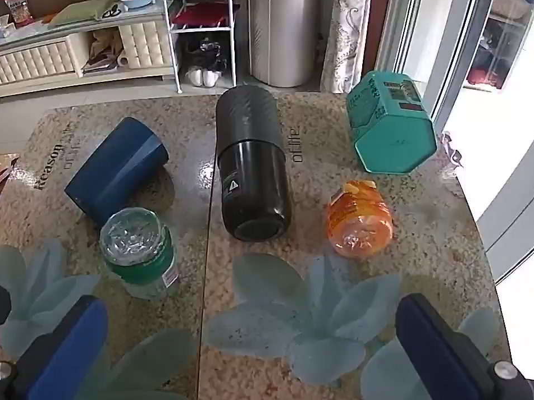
Were the blue cup and the black flask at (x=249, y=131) swapped, would the camera then see the blue cup to the left or right of the black flask?
Answer:
right
Is the blue cup lost if only the right half of the frame is kept?
Answer:
yes
If the arm adds an item to the left end of the row formed by the black flask and the orange bottle at (x=357, y=215), which one does it go next to, the black flask or the orange bottle at (x=357, y=215)?
Answer:
the black flask
Sweeping a ruler's edge top-to-bottom across the picture, which object does it meet first, the orange bottle at (x=357, y=215) or the black flask?
Answer:
the black flask
